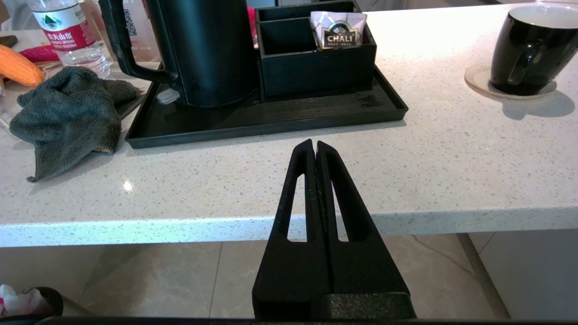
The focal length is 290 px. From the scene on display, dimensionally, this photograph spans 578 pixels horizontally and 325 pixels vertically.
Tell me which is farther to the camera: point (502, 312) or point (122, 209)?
point (502, 312)

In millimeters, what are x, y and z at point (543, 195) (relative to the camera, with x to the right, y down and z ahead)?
(252, 29, 283)

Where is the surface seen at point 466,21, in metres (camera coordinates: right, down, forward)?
(0.380, -0.306, 0.614)

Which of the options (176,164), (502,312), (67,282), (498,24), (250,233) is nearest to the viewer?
(250,233)

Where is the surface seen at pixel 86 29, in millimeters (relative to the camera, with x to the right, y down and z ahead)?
(-310, -212, 451)

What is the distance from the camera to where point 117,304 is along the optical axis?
1.045m

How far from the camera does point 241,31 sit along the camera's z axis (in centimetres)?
38.5

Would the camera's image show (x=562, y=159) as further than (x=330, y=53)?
No

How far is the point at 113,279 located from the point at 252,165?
1.077 metres

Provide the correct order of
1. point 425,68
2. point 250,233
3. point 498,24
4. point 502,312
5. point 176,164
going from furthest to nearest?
point 502,312, point 498,24, point 425,68, point 176,164, point 250,233

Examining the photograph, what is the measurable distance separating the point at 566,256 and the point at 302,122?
76.3cm

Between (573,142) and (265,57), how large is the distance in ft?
1.262

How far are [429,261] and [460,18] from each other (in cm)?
82.8

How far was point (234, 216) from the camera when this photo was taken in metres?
0.289

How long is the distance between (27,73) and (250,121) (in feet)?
1.301

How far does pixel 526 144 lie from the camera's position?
335mm

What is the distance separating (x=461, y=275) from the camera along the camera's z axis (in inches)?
40.93

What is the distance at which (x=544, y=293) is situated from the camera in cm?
74.9

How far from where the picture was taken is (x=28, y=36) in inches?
27.12

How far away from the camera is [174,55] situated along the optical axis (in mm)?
370

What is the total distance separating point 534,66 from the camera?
0.368 meters

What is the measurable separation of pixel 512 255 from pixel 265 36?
3.098ft

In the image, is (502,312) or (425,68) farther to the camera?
(502,312)
